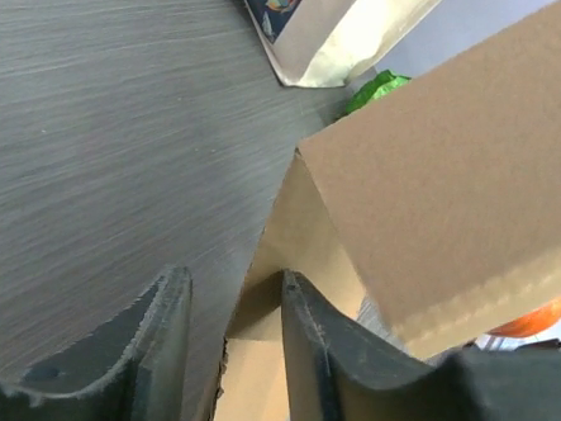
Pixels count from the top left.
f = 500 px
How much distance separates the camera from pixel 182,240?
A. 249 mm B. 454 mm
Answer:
B.
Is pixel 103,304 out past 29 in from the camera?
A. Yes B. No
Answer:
B.
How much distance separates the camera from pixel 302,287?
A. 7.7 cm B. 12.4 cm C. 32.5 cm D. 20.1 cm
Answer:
B.
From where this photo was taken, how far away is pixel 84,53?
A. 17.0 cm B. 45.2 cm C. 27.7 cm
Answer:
B.
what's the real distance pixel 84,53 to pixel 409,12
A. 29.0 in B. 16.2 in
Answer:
B.
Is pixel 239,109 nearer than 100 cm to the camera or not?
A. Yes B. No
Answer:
A.
